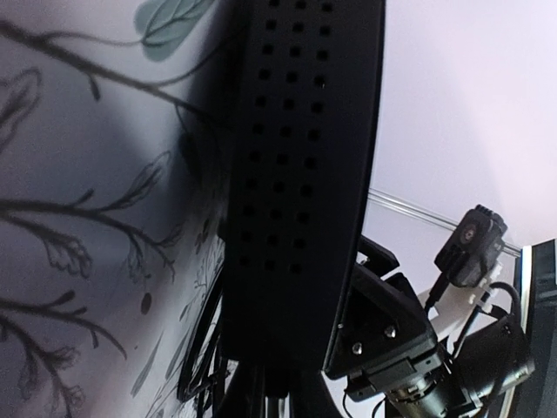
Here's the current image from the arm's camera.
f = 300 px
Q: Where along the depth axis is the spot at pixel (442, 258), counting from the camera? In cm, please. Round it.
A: Depth: 18 cm.
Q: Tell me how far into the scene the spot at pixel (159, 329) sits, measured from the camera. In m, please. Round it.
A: 0.09 m from the camera.
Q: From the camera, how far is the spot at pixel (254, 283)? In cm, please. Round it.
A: Looks like 7 cm.
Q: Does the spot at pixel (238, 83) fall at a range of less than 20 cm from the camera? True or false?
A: true
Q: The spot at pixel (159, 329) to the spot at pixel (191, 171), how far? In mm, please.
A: Roughly 57 mm in a straight line.
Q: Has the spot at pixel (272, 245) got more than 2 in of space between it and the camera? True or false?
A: true
